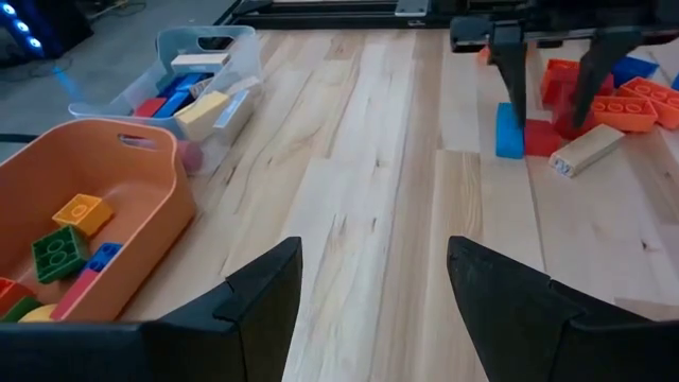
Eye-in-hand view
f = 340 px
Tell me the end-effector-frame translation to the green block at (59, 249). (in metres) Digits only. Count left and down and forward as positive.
(+0.252, +0.088, +0.158)

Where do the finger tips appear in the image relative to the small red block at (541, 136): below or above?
below

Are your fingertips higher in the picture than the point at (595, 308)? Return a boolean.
true

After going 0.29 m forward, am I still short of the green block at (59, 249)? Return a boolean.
false

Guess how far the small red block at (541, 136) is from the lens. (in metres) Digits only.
0.341

